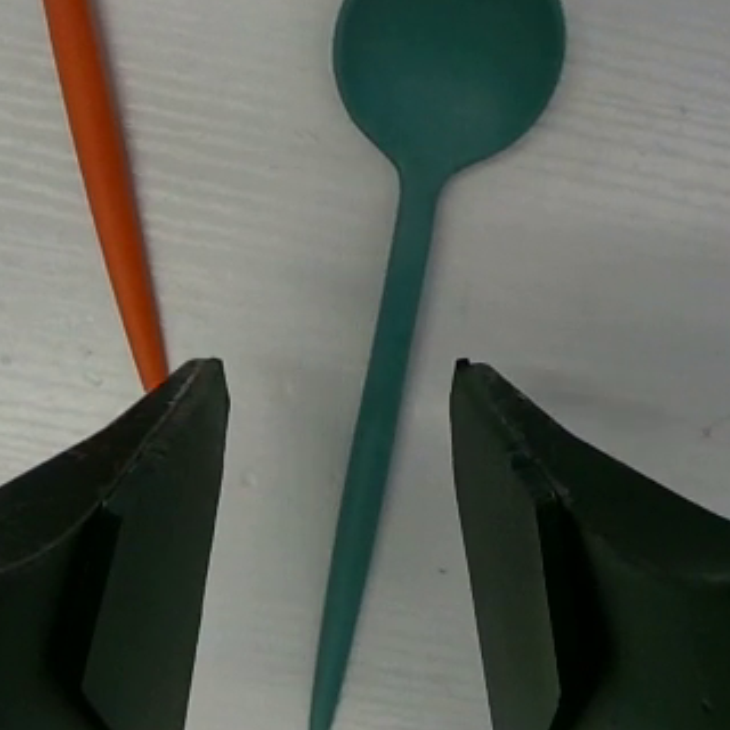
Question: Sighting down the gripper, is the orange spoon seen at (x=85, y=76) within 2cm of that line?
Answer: no

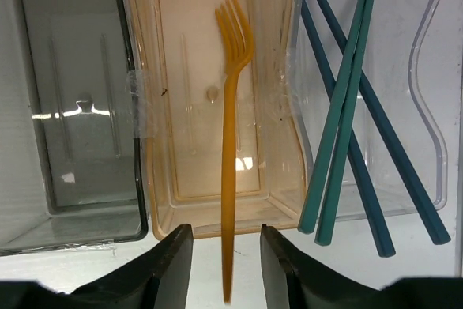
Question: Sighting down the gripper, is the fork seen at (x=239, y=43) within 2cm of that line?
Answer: no

